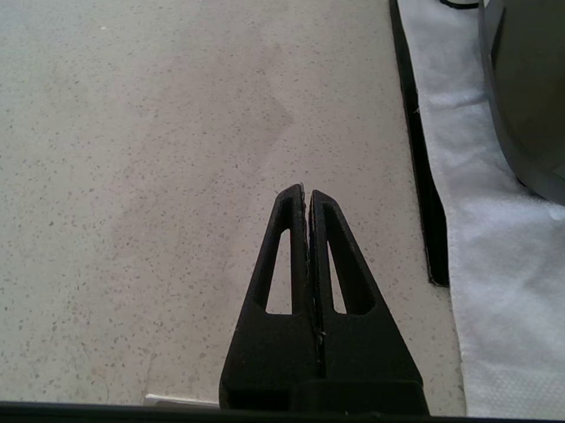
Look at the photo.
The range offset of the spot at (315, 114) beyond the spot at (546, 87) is 11.7 cm.
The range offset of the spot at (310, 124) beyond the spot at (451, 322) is 10.0 cm.
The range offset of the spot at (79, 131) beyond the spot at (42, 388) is 11.8 cm.
